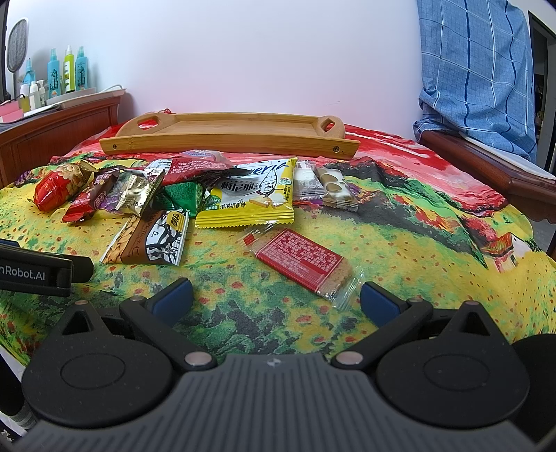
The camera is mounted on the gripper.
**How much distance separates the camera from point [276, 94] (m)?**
0.70

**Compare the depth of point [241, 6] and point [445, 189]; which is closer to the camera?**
point [445, 189]

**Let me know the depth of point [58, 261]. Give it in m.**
0.09

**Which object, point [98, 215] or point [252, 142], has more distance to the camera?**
point [252, 142]

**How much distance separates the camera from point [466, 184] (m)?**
0.34

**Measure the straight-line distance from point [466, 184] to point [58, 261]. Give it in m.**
0.50

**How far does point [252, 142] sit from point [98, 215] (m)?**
0.20

